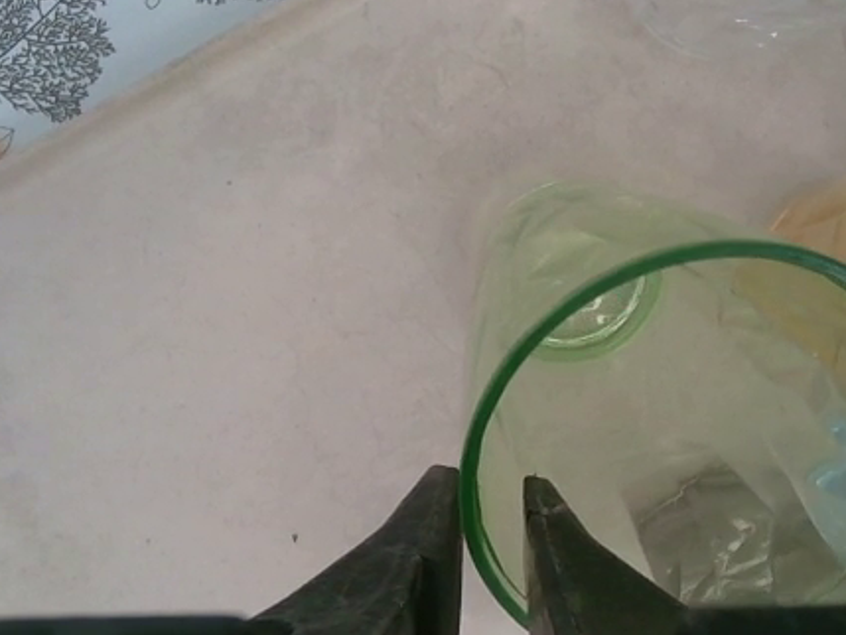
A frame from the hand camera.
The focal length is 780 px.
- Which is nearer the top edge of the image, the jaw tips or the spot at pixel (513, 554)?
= the jaw tips
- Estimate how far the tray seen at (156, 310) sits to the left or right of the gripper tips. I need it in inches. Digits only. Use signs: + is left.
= +4.5
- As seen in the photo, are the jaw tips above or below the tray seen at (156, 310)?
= below
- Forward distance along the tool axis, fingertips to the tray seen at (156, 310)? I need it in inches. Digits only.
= 4.3
